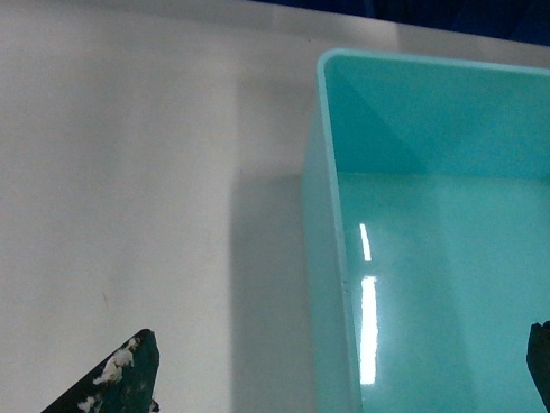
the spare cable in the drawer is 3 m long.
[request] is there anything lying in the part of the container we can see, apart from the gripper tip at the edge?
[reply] no, the part that's visible looks empty apart from some light reflections.
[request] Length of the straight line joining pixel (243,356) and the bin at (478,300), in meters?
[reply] 0.148
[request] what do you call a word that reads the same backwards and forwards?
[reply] a palindrome
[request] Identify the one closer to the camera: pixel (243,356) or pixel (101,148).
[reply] pixel (243,356)
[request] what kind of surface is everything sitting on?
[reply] it's a plain, pale greyish-white flat surface, like a tabletop.
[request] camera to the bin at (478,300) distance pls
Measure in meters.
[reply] 0.269
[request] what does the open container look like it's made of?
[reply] it looks like smooth, shiny plastic.
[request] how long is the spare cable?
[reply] 3 m
